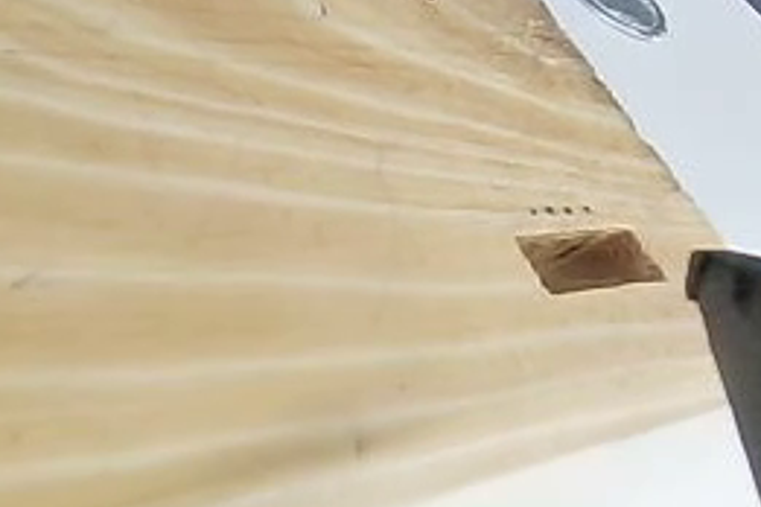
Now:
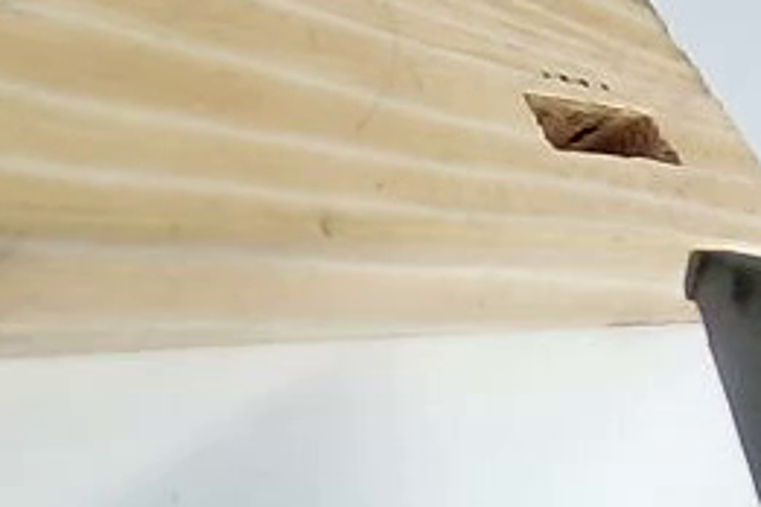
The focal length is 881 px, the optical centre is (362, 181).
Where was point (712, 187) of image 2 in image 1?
hidden
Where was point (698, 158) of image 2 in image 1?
hidden
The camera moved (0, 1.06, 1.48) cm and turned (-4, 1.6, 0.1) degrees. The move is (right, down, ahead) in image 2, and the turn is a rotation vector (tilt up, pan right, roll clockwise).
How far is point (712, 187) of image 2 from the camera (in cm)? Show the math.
Same point in image 1: hidden, so can't triangulate
Depth: about 17.5 cm
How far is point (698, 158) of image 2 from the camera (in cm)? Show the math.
Same point in image 1: hidden, so can't triangulate
Depth: about 17.9 cm
